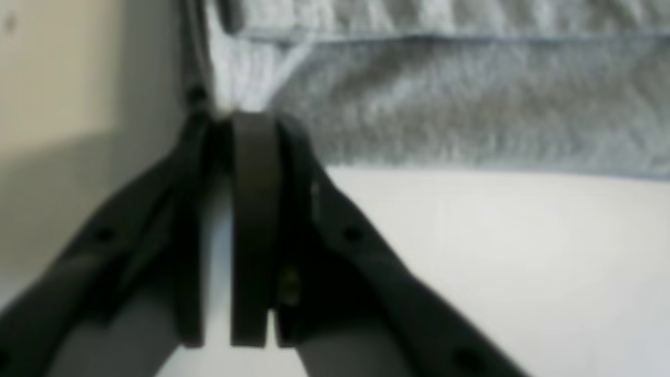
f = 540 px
Q1. how about the point at <531, 354>, is it farther than 100 millimetres from the camera
A1. yes

Q2. Looking at this photo, would you say the point at <523, 325> is nearer to the camera than the point at <13, 188>?
A2. no

Q3. Depth reading at the point at <370, 173> in millimetres? Don't use digits.
A3. one hundred twenty-six millimetres

Q4. Which is at a greater distance from the camera, the point at <616, 124> or the point at <143, 62>?
A4. the point at <616, 124>

Q5. What's the distance between the point at <13, 188> and the point at <616, 124> in millimetres? Don't use digits.
A5. one hundred thirty-six millimetres

